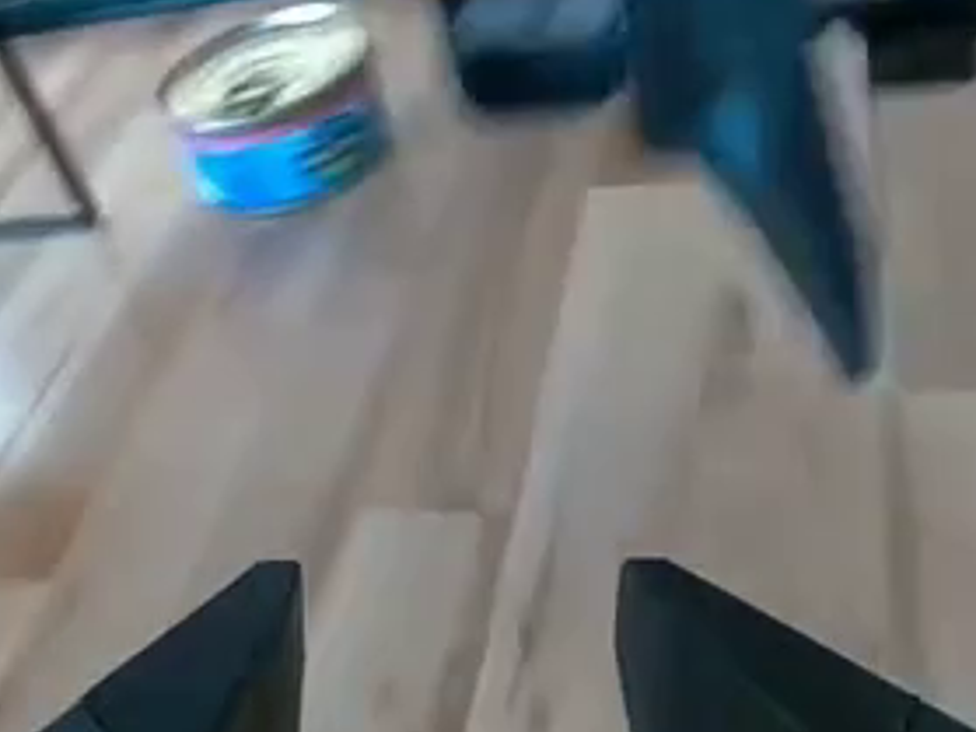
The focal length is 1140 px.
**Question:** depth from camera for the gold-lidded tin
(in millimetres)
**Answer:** 417 millimeters

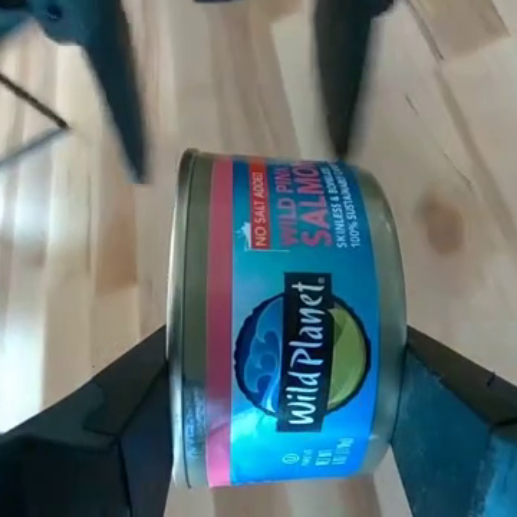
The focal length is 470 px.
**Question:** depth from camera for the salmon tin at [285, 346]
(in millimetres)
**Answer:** 83 millimeters

